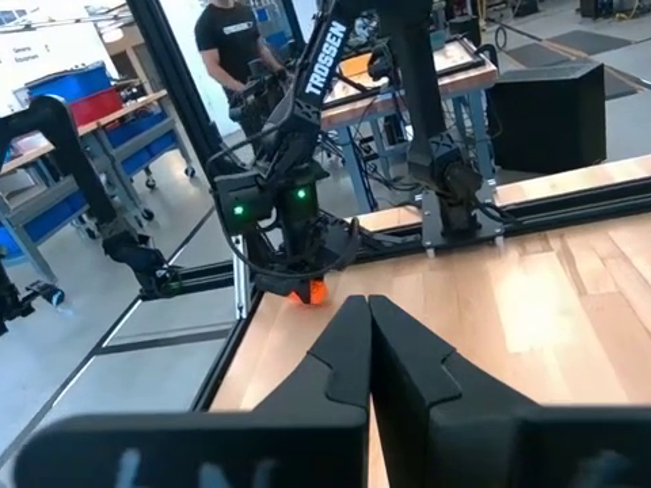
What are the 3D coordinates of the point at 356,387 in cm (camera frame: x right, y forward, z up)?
(0.4, 6.2, -2.0)

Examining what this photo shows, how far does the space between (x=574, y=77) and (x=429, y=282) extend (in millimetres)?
2050

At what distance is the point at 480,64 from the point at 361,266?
1450mm

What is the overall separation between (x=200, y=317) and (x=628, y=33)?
5365 mm

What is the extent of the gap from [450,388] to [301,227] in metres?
0.546

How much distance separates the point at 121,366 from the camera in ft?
7.305

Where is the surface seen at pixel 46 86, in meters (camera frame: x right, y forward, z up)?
(-2.225, 3.489, 1.263)

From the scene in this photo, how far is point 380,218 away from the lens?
868 mm

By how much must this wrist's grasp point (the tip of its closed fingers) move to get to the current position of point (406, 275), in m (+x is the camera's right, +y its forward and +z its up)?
(0.115, 0.578, -0.032)

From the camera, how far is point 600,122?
7.619 feet

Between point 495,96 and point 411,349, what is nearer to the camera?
point 411,349

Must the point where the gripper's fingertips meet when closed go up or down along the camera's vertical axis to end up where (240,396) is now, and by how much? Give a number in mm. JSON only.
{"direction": "down", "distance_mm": 180}

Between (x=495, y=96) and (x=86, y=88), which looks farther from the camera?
(x=86, y=88)

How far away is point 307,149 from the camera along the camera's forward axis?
0.557 m

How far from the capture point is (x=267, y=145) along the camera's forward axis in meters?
0.559

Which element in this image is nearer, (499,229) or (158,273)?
(499,229)

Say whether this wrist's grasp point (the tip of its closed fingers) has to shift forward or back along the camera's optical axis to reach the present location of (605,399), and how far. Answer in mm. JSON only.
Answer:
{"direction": "forward", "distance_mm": 300}

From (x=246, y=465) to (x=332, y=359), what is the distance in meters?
0.036

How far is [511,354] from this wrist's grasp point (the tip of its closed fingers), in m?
0.442

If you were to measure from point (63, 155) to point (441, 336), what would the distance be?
67.2 centimetres

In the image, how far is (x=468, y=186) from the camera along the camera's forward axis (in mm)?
659

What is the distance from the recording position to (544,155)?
8.066ft

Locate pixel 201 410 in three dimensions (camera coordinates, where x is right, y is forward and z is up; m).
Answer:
(-0.159, 0.565, -0.213)

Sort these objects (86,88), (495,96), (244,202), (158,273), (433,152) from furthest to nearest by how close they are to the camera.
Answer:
1. (86,88)
2. (495,96)
3. (158,273)
4. (433,152)
5. (244,202)

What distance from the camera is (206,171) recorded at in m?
0.711

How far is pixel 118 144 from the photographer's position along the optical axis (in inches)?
157.10

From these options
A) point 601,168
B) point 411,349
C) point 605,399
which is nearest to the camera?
point 411,349
